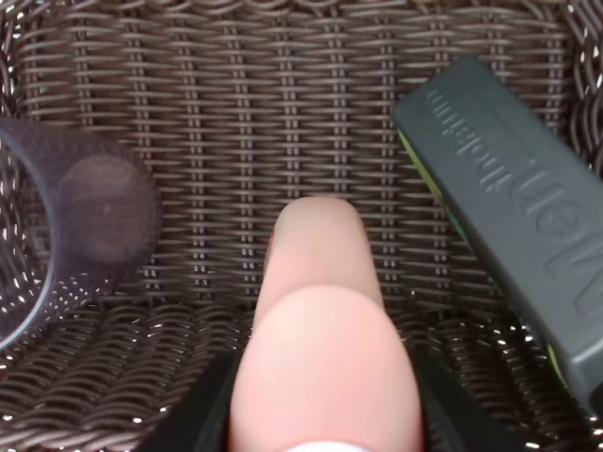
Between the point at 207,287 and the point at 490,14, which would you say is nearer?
the point at 490,14

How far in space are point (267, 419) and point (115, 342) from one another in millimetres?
158

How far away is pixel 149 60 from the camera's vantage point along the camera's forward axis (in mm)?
240

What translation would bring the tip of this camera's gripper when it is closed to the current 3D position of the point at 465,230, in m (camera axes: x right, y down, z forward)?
(0.041, -0.030, 0.035)

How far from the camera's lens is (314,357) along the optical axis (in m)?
0.089

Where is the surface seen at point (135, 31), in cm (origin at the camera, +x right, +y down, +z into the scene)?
(-7.1, -8.2, 23.9)

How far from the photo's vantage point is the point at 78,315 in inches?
9.82

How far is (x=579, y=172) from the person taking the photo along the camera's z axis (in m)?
0.145

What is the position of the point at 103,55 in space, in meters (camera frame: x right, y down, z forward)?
(-0.085, -0.073, 0.242)

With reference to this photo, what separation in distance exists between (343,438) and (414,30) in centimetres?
18.7

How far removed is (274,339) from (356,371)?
15 millimetres

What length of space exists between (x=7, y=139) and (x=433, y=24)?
0.525 ft

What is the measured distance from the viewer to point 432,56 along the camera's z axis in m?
0.228

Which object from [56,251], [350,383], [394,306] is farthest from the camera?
[394,306]

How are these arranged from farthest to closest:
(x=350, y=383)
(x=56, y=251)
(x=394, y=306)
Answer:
(x=394, y=306) → (x=56, y=251) → (x=350, y=383)

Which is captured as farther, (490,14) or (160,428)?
(490,14)

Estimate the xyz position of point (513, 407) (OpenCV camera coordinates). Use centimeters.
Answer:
(6.6, 5.7, 18.4)

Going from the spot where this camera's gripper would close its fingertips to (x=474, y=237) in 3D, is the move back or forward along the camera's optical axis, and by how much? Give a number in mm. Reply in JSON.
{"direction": "forward", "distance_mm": 29}

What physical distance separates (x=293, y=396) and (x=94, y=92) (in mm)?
201

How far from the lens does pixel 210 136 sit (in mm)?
241

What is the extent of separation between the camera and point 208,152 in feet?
0.795

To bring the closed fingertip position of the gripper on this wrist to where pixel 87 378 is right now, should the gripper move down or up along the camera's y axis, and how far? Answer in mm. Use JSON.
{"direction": "down", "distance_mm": 22}

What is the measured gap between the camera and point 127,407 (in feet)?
0.597

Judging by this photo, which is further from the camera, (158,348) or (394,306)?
(394,306)

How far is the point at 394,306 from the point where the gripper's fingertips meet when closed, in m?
0.124

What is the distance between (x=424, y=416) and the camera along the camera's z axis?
10.3 centimetres

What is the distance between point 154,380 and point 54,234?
0.240ft
